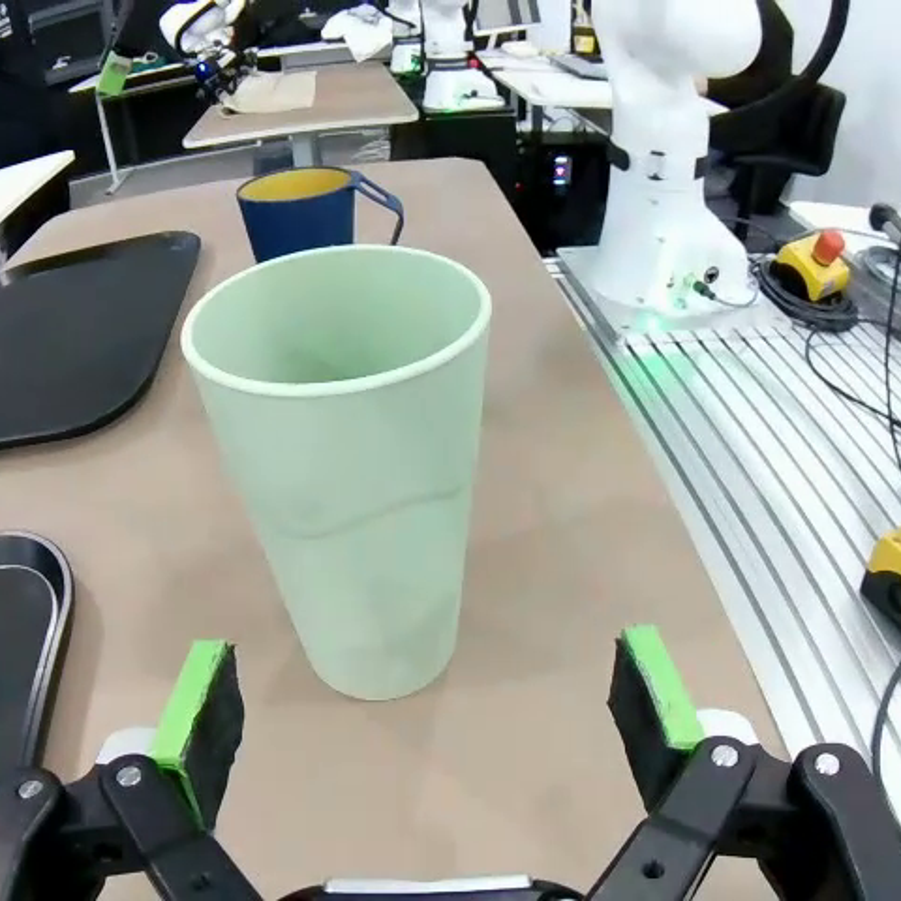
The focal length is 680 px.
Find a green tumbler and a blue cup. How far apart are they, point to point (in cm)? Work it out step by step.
Green tumbler: at (336, 357), depth ≈ 23.4 cm
Blue cup: at (299, 211), depth ≈ 39.0 cm
Difference across the image ≈ 12.4 cm
Depth difference = 39.0 - 23.4 = 15.6 cm
Total distance = sqrt(difference across the image^2 + depth difference^2) = sqrt(12.4^2 + 15.6^2) = 19.9 cm
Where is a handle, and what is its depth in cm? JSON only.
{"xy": [365, 186], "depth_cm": 42.5}
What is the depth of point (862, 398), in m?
0.639
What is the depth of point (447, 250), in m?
0.592
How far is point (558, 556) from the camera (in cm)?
31.5
